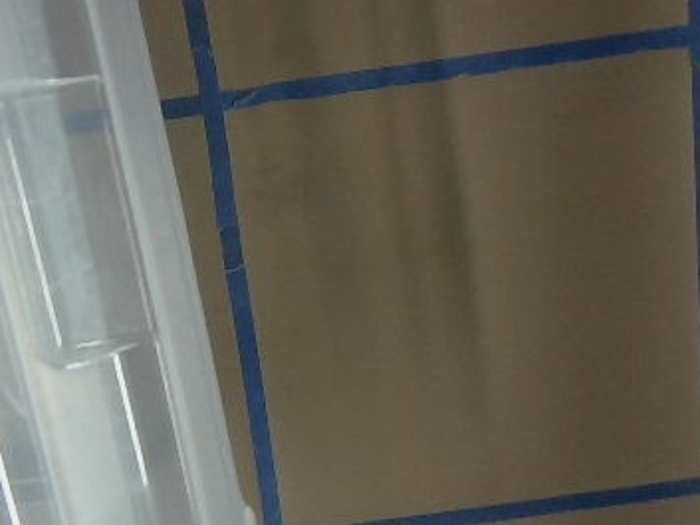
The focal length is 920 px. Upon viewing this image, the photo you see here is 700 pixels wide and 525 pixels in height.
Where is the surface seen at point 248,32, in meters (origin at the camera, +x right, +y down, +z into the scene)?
(-0.048, -0.109, 0.433)

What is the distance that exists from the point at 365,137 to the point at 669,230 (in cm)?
16.1

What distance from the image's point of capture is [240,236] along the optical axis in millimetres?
456

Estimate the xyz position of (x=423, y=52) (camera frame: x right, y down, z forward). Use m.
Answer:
(0.035, -0.101, 0.444)

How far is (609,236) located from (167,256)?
10.87 inches

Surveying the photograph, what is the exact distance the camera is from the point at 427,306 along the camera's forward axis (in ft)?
1.561

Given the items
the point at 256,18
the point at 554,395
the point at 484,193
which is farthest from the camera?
the point at 554,395

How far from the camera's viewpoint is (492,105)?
17.87 inches

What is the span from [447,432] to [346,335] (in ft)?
0.252

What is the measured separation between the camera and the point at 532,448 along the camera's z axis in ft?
1.646

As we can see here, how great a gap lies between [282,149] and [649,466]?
0.261 metres

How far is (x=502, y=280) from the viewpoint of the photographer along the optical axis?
1.562 ft

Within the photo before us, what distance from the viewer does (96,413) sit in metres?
0.340

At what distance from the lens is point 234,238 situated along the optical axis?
0.456 m

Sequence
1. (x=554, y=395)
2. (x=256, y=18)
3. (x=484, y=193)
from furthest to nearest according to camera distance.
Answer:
1. (x=554, y=395)
2. (x=484, y=193)
3. (x=256, y=18)

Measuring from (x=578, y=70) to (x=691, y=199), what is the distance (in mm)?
88

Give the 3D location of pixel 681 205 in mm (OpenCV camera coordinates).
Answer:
(165, -29, 476)

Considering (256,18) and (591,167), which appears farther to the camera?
(591,167)

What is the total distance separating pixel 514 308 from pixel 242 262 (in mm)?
141

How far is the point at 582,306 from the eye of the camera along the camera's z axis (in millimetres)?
484

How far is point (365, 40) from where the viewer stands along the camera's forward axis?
440 millimetres

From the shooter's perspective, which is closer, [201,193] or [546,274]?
[201,193]

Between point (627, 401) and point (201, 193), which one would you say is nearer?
point (201, 193)
